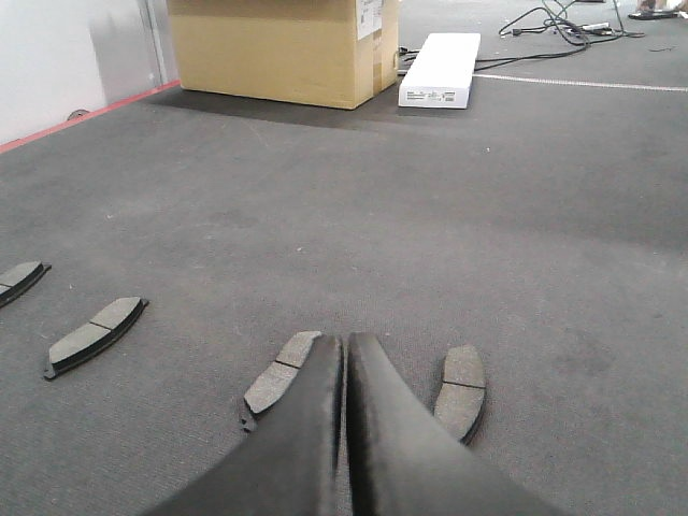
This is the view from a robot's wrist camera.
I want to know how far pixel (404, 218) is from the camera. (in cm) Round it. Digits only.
68

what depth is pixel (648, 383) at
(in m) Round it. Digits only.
0.43

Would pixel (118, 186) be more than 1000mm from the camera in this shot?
No

